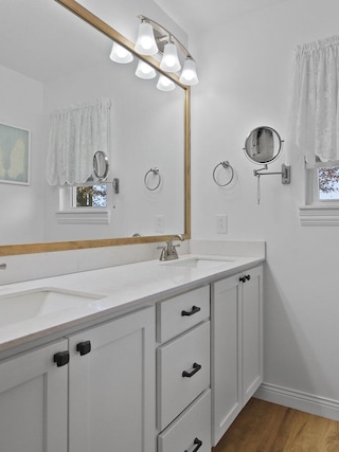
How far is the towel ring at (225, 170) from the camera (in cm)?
224.6
